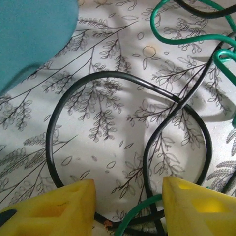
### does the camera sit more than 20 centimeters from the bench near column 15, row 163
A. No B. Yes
A

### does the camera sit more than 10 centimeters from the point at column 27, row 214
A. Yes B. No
B

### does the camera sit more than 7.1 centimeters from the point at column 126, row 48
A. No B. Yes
B

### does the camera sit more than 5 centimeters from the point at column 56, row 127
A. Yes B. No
A

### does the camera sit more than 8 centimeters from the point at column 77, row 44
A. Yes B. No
A

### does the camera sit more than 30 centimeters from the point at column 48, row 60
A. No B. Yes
A

